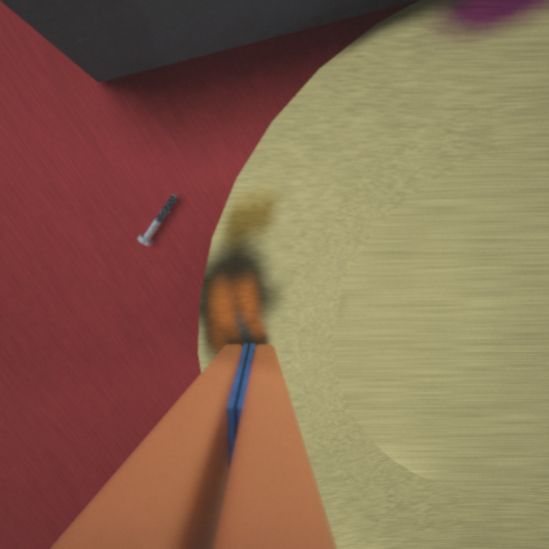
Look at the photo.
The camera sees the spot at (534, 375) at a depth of 11.1 cm.
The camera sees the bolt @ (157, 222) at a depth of 10.4 cm.
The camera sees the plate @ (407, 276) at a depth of 10.6 cm.
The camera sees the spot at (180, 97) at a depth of 10.1 cm.
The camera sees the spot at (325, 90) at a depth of 8.7 cm.
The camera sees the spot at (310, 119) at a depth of 8.9 cm.
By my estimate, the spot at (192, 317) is 11.4 cm from the camera.
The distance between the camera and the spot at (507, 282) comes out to 10.6 cm.
